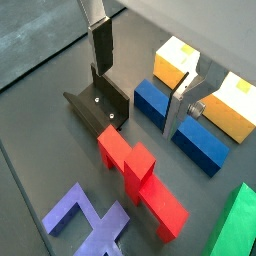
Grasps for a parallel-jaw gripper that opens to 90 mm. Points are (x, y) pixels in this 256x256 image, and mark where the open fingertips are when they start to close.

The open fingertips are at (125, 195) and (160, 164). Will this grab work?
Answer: Yes

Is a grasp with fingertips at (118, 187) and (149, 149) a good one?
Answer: Yes

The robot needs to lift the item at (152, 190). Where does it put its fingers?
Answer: [[117, 173], [158, 166]]

